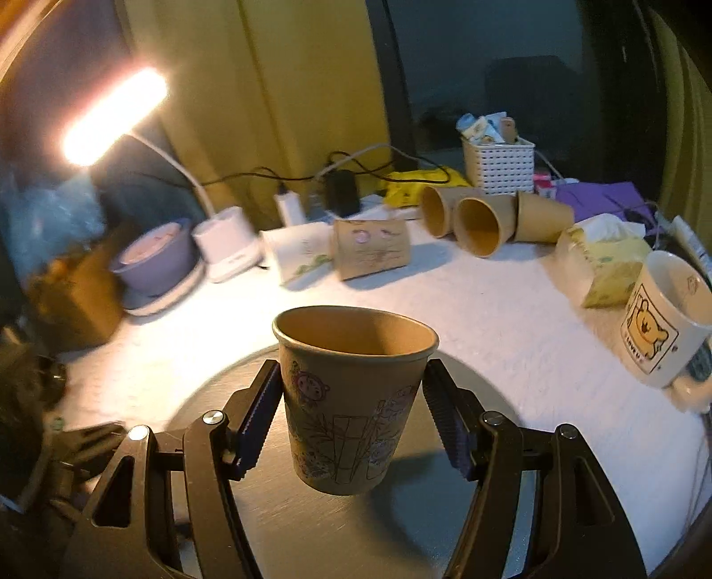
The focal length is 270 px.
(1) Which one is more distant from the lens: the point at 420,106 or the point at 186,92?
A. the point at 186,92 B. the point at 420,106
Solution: B
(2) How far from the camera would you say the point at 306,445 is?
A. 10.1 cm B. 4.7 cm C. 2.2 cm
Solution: A
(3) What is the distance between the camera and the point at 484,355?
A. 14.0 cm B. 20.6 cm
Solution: B
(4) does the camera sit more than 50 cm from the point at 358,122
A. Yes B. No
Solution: B
